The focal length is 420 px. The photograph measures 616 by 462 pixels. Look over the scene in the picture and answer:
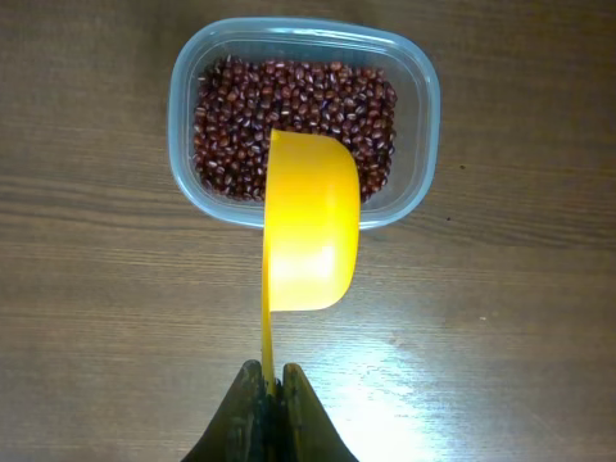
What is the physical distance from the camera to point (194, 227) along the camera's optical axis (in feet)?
1.027

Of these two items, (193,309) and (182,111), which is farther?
(193,309)

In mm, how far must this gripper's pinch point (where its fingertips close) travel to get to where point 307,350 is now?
256

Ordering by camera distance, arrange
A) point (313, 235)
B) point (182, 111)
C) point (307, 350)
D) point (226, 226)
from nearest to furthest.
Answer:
point (313, 235) → point (182, 111) → point (226, 226) → point (307, 350)

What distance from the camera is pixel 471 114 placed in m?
0.344

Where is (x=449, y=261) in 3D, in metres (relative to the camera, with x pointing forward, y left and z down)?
(0.356, -0.117, 0.025)

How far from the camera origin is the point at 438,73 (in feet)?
1.099

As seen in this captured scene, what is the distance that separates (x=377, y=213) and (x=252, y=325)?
141 millimetres

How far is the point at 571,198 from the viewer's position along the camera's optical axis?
371 millimetres

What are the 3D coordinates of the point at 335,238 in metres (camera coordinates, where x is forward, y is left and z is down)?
(0.131, -0.008, 0.002)

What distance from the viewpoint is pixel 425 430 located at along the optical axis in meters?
0.372

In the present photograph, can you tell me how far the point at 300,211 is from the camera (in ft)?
0.421

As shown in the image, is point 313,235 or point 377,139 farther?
point 377,139

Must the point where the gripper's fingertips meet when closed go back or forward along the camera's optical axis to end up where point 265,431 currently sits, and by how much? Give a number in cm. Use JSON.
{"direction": "back", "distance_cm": 1.8}

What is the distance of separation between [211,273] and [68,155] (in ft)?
0.445

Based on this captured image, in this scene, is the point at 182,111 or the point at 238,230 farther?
the point at 238,230

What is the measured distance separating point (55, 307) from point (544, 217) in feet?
1.322

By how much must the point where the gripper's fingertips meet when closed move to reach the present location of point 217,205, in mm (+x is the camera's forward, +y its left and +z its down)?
(149, 47, -50)

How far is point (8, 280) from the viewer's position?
0.955 ft

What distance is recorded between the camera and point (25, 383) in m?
0.302

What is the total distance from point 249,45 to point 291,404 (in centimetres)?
22.9

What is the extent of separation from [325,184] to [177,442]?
295 millimetres

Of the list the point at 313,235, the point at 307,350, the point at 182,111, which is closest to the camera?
the point at 313,235

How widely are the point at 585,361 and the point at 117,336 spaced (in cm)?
40.8

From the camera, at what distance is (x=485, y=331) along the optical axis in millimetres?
371

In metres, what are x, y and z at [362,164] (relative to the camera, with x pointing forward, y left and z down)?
(0.288, -0.037, -0.045)

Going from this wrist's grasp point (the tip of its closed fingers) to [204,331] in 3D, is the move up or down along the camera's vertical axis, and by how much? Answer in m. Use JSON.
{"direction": "down", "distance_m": 0.045}
